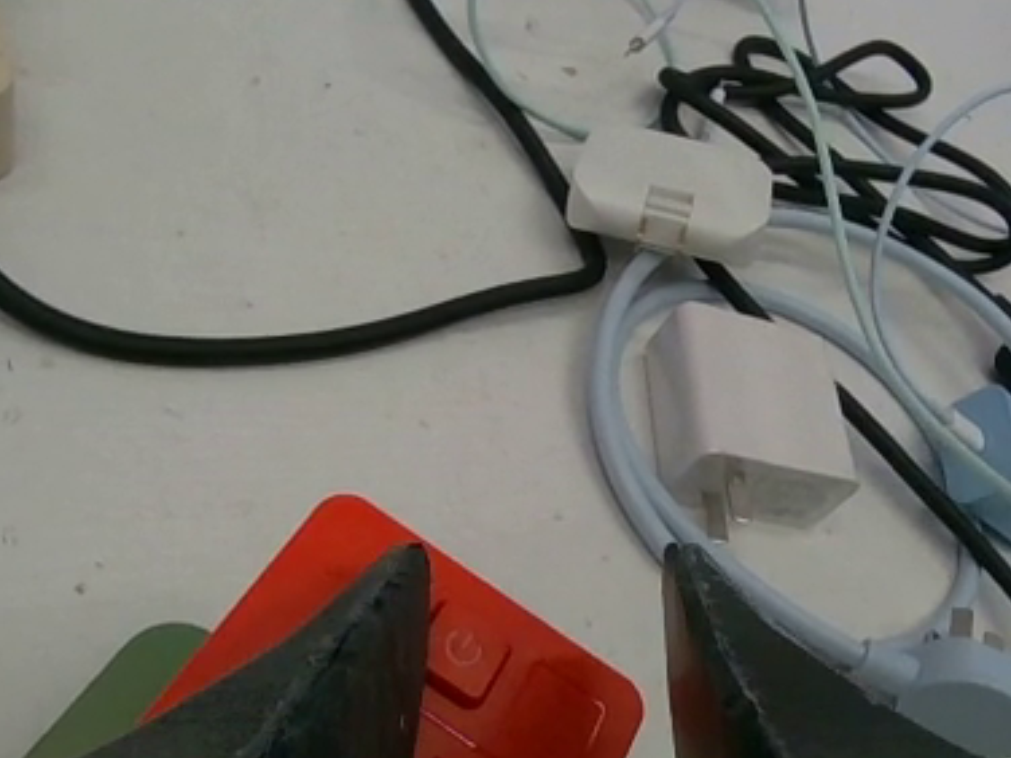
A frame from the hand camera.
Would the white plug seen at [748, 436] have a bigger row number than the red cube adapter in an image array where row 0 is the top? Answer: no
Going to the white plug after the red cube adapter, would the gripper head right or left? Answer: right
If you stood facing the lens, would the white plug be on your right compared to the red cube adapter? Answer: no
A robot reported the red cube adapter as the less distant object compared with the white plug. Was that report accurate? Answer: yes
